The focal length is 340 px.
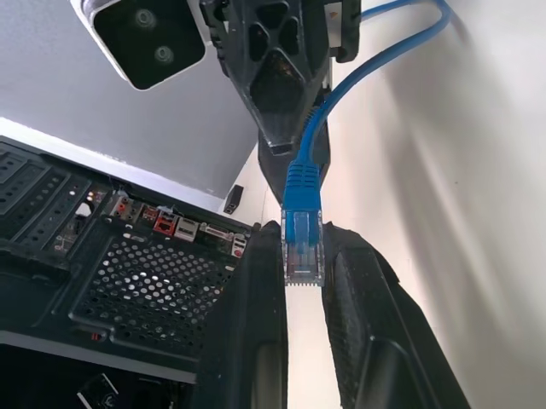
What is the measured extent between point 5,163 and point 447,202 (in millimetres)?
361

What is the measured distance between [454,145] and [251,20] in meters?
0.135

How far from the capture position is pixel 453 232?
0.156m

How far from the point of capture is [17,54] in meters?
0.638

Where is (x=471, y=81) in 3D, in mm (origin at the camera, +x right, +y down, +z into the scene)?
(107, -68, 180)

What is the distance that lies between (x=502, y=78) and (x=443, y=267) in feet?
0.319

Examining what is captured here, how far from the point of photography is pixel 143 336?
24.7 cm

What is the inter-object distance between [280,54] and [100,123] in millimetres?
764

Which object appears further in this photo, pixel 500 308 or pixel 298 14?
pixel 500 308

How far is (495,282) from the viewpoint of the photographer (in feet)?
0.427

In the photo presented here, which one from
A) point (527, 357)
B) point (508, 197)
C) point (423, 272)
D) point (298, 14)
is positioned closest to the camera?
point (298, 14)

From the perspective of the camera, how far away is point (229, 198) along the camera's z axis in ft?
2.094

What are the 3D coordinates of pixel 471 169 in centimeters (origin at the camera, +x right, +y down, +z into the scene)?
(9.4, -1.8, 15.9)

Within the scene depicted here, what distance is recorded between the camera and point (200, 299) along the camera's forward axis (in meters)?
0.293

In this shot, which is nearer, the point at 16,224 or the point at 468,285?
the point at 468,285

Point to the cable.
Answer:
[322, 110]

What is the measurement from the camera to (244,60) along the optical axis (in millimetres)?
88

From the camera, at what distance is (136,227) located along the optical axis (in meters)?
0.323
